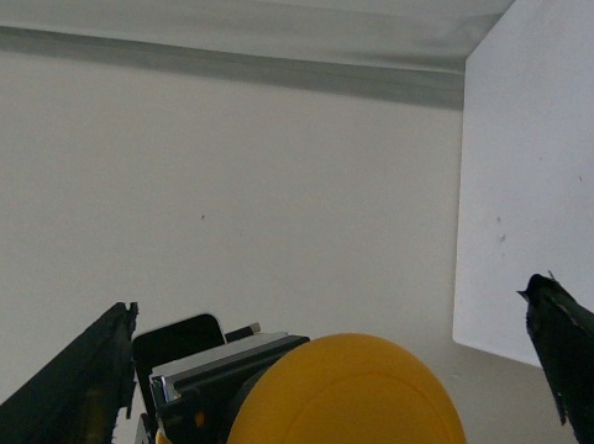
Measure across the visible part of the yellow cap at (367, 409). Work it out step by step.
Real size ≈ 3.5 cm
Opposite edges: (241, 409), (453, 409)
Size in pixels = 453 - 241 = 212 px
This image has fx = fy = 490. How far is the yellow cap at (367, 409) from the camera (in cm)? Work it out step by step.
Depth = focal length · real size / size in pixels = 490 · 3.5 / 212 = 8.1 cm
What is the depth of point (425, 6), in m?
0.661
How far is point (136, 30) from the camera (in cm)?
76.9
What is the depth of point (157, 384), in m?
0.144
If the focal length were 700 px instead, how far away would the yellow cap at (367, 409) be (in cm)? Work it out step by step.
Depth = focal length · real size / size in pixels = 700 · 3.5 / 212 = 11.6 cm
